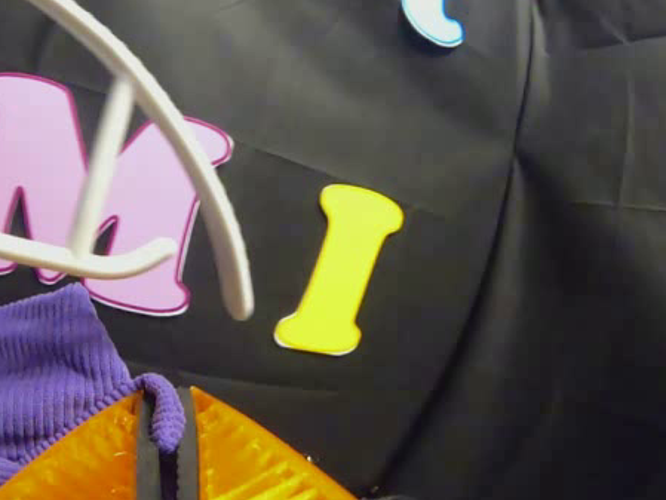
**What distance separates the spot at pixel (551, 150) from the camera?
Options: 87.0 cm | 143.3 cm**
87.0 cm

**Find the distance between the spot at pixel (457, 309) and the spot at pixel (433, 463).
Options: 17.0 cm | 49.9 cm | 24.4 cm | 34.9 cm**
34.9 cm

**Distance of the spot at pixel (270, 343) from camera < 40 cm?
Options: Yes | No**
No

